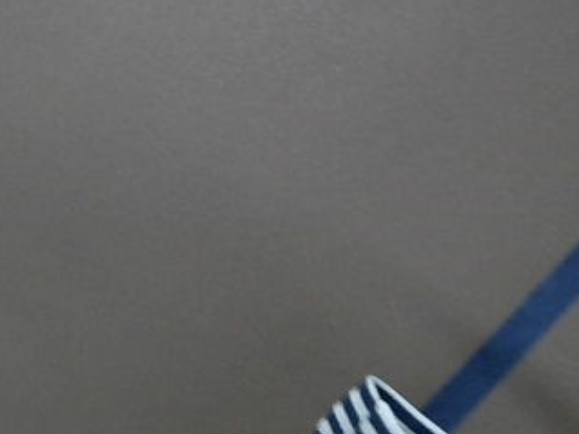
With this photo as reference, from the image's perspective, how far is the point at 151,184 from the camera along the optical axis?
0.878ft

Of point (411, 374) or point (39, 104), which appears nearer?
point (411, 374)

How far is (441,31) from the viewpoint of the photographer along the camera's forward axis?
0.861ft

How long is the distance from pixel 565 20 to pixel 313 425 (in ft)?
0.46

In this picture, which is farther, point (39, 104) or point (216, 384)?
point (39, 104)

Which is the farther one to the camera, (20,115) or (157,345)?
(20,115)

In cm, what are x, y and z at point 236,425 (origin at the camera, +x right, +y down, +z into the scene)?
(-1.6, 6.1, 25.1)

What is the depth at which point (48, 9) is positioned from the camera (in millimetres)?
283

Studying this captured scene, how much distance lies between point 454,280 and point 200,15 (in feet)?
0.38

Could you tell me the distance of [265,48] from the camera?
0.27m

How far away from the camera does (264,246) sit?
25.9 cm

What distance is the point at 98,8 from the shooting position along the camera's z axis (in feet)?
0.92

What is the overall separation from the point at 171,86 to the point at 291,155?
4.7 centimetres

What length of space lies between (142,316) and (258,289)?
37 mm

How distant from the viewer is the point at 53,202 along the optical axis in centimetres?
27.2

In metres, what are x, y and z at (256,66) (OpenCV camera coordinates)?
(-0.010, -0.049, 0.269)

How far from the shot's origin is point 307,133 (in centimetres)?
26.3

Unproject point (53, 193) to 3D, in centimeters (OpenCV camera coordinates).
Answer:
(-7.8, -0.8, 27.2)

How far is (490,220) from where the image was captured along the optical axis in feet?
0.82

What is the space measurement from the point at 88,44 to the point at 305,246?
0.335 feet
